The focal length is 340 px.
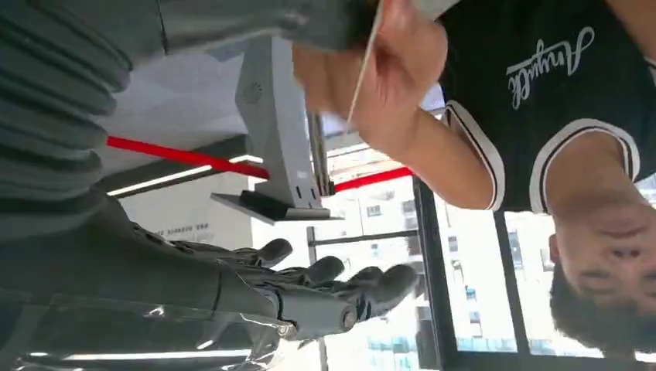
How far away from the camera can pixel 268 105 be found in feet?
4.230

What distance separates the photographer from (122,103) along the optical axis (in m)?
2.320

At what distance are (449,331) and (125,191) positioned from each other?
3.517 meters

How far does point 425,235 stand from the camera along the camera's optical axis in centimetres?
332.8

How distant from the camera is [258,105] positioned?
1310 mm

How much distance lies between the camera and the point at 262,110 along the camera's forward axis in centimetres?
130.1

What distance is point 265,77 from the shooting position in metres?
1.306

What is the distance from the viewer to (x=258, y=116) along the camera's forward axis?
130.8 cm

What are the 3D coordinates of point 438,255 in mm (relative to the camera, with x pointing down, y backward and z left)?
(663, -3274, -1075)

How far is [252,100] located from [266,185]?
1.146ft

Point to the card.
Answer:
(362, 73)

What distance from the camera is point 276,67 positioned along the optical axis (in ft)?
4.331

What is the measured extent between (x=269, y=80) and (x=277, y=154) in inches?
11.69

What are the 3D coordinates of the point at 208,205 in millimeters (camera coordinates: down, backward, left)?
(167, -3087, 1108)

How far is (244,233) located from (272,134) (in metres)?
1.817
